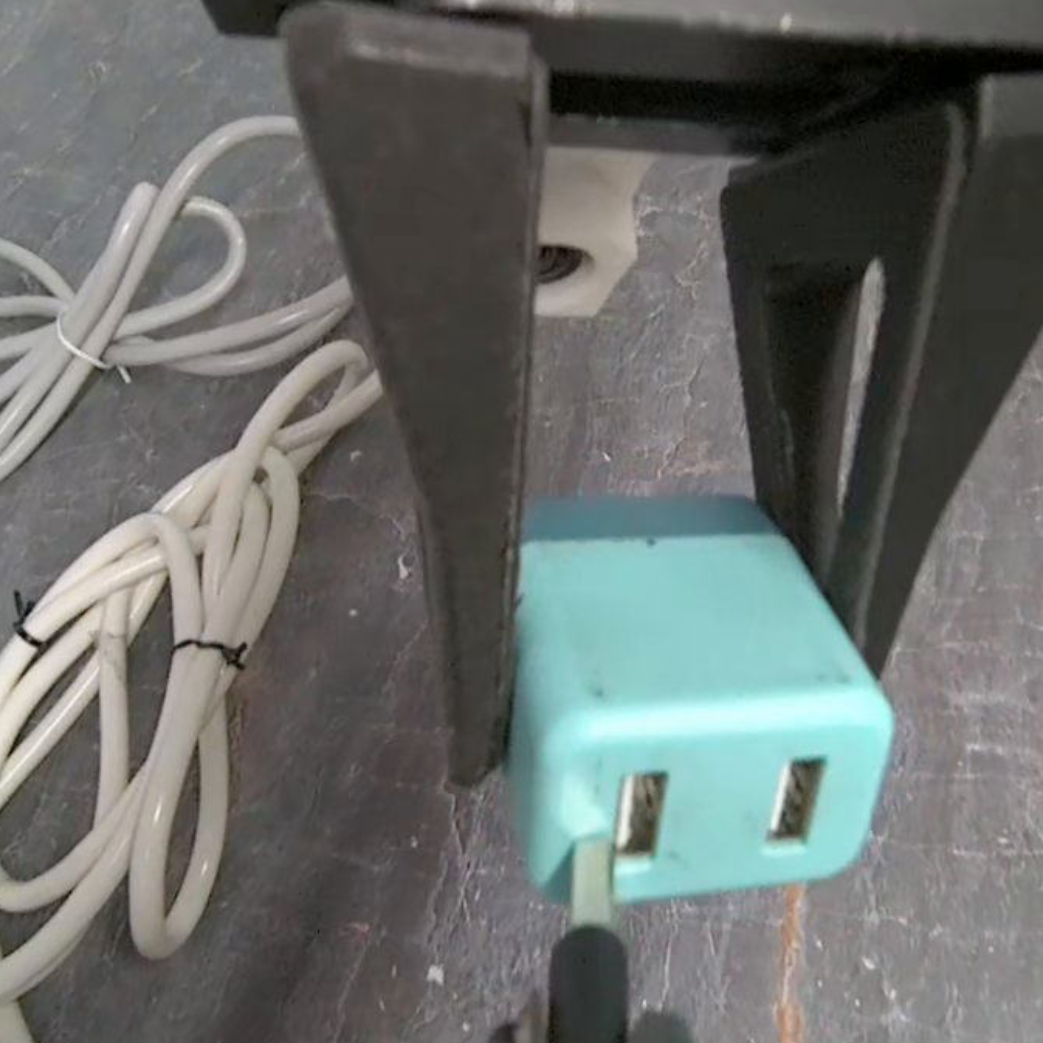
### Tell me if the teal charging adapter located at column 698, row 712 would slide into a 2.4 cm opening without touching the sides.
no

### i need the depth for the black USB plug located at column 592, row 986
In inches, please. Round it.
4

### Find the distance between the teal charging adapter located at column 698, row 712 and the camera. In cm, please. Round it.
11

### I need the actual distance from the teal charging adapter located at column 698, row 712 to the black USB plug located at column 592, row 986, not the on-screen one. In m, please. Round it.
0.03

